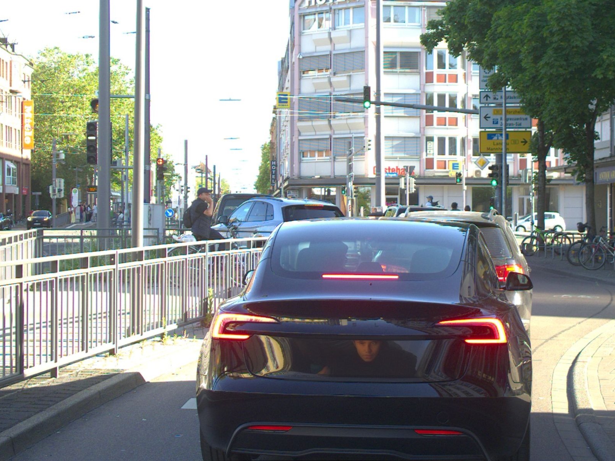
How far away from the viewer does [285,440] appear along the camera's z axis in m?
6.58

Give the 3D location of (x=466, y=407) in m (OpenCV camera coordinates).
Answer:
(0.79, 0.87, 6.55)

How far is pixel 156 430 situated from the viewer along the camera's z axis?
8.97 metres

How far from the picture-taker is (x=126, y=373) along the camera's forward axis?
10.9 metres

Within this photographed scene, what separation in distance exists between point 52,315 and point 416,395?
434 centimetres

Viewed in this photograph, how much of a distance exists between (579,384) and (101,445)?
15.8 feet

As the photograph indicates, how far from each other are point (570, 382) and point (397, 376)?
5.30m

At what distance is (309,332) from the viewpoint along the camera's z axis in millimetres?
6465

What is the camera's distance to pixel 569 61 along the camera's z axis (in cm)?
2776

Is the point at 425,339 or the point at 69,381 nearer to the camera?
the point at 425,339

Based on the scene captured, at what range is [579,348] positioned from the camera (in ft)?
46.4

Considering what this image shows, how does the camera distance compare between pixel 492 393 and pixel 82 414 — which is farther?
pixel 82 414

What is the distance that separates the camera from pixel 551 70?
1194 inches

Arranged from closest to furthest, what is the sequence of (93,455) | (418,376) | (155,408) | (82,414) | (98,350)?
(418,376) → (93,455) → (82,414) → (155,408) → (98,350)

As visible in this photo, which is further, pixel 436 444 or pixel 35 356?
pixel 35 356

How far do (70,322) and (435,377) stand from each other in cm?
458

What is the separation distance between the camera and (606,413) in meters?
9.65

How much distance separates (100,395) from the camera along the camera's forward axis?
9.70 meters

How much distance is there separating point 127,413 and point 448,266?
3.34 m

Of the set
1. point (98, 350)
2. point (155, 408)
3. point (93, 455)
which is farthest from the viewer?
point (98, 350)

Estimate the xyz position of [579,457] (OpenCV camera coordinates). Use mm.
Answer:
(1690, 1404, 8188)

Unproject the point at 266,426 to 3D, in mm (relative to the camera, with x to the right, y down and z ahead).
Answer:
(-211, 990, 6703)

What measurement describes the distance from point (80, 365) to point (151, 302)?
143 centimetres
